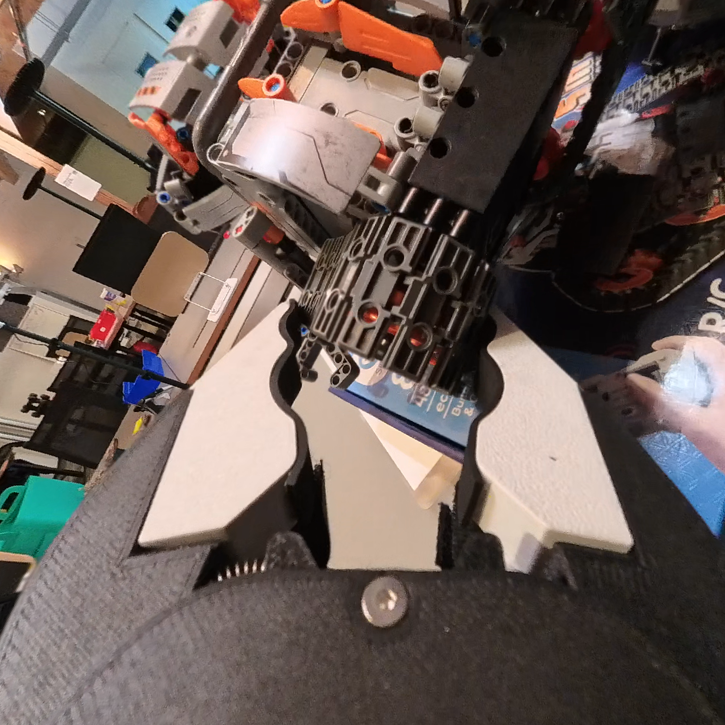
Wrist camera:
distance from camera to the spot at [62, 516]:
192.4 cm
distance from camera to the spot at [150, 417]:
189.8 cm
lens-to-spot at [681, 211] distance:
14.4 cm
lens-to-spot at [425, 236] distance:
9.4 cm
